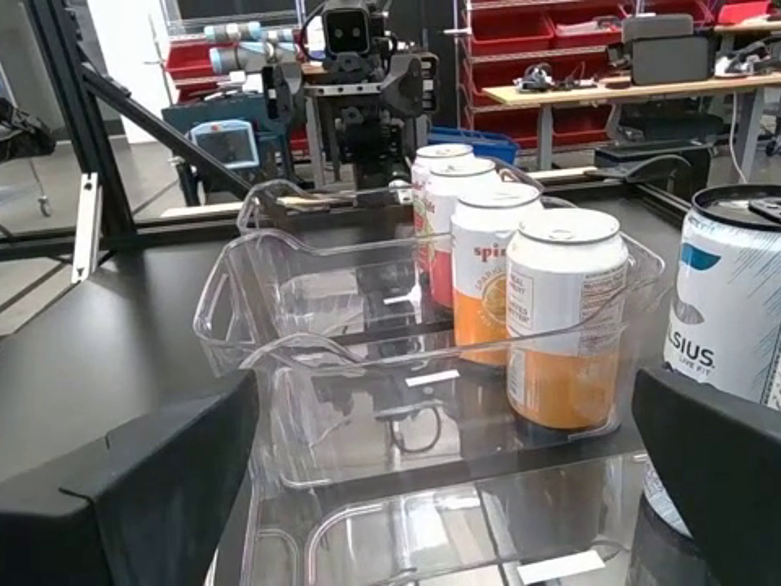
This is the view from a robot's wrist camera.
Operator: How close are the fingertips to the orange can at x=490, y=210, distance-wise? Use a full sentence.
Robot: The gap between the jaw tips and the orange can at x=490, y=210 is about 9.6in.
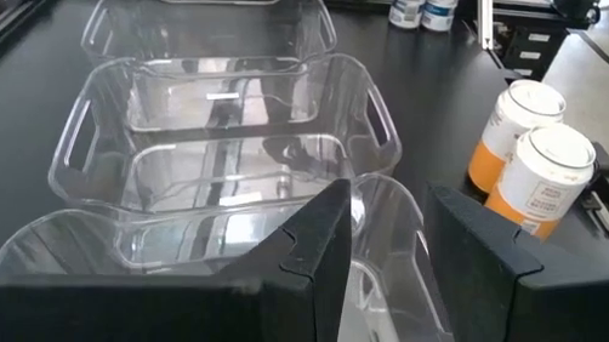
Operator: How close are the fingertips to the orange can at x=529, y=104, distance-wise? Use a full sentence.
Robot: The gap between the jaw tips and the orange can at x=529, y=104 is about 11.7in.
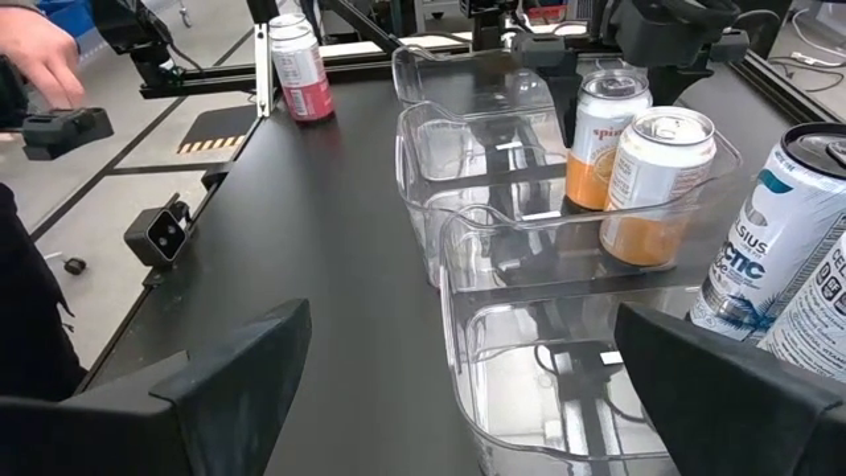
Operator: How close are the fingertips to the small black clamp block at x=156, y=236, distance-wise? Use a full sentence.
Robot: The gap between the jaw tips and the small black clamp block at x=156, y=236 is about 16.8in.
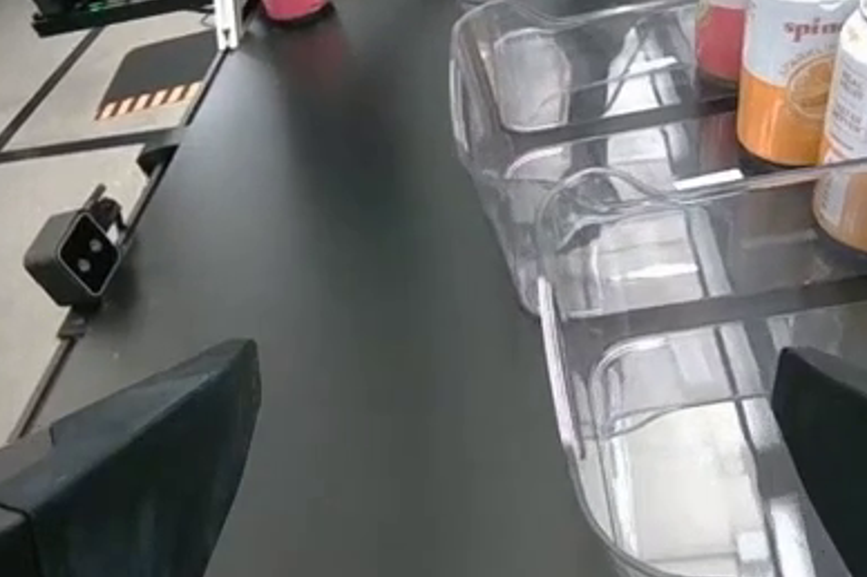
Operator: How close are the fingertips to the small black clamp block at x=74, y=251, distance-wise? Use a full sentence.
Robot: The gap between the jaw tips and the small black clamp block at x=74, y=251 is about 16.6in.
